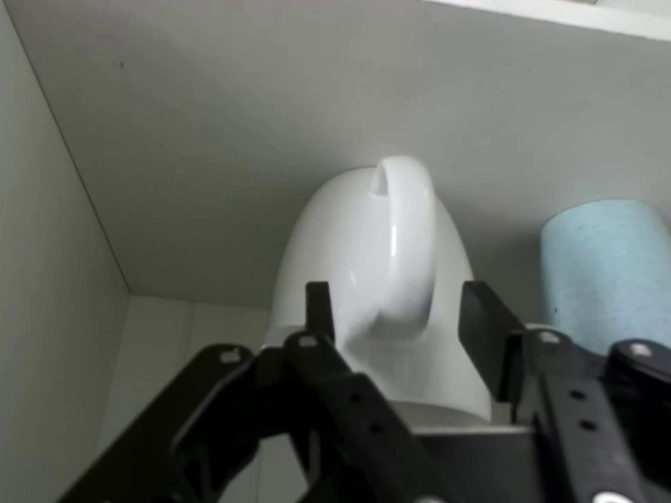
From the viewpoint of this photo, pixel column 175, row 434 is 0.092 meters away.
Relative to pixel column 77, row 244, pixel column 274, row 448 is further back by 0.102 meters.
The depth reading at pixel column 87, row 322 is 0.284 meters.
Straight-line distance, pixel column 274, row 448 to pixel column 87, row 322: 0.157 meters.
